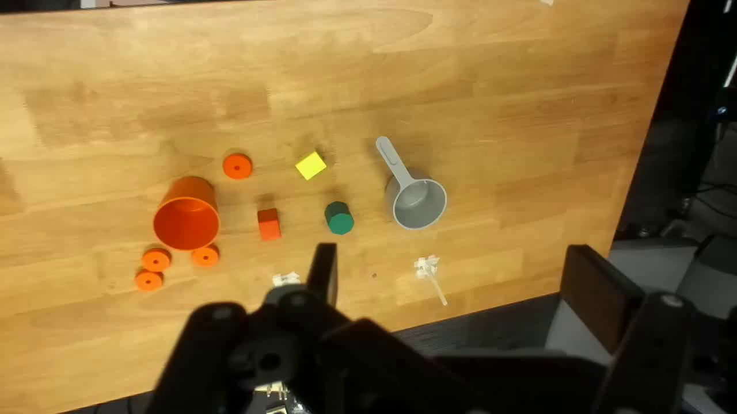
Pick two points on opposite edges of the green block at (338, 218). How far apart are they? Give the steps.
True span ≈ 5.4 cm
Opposite edges: (331, 201), (345, 233)
Span in the image = √((345 - 331)² + (233 - 201)²) = 35 px
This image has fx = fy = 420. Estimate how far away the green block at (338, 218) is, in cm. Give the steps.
Distance = focal length × true span / span in the image = 420 × 5.4 / 35 = 64.8 cm
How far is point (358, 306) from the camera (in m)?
0.78
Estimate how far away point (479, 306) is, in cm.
86.6
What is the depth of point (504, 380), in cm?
8.8
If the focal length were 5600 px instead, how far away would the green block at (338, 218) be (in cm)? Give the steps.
Distance = focal length × true span / span in the image = 5600 × 5.4 / 35 = 864.0 cm
